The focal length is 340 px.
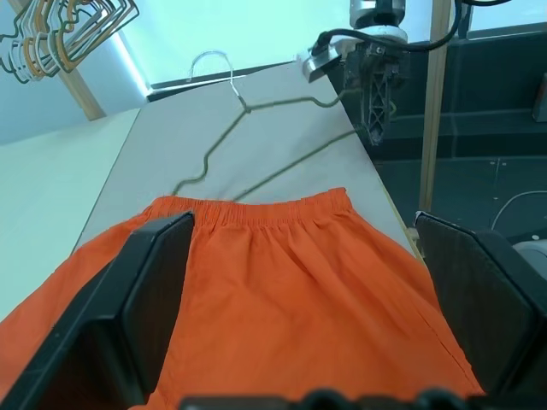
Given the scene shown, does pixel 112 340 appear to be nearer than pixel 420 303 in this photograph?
Yes

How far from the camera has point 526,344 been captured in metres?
0.062

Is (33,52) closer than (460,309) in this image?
No

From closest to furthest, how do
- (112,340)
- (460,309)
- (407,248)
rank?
(112,340) → (460,309) → (407,248)

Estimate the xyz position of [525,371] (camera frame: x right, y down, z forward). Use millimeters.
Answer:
(48, 32, 64)

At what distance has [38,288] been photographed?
361mm

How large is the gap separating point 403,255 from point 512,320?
0.218 metres

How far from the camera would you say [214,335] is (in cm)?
27.9

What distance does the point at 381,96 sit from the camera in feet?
1.206

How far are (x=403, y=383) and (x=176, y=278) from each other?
191mm

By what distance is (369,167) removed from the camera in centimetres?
39.0

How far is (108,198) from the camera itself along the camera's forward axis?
49.6 cm

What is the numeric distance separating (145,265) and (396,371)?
0.206 metres

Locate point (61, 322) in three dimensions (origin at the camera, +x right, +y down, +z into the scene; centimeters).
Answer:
(-3.8, 2.1, 6.0)

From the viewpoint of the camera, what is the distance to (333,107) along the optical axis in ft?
1.698

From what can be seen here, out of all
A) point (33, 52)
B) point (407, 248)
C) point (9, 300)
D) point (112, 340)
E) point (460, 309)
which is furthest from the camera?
point (33, 52)

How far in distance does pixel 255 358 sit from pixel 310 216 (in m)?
0.139

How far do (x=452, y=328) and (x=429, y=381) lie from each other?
0.154m

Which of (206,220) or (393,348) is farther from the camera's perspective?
(206,220)

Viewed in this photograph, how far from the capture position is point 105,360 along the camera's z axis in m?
0.062

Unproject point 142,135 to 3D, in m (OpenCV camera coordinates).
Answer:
(-0.245, -0.134, 0.626)

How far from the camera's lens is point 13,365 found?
0.988 ft
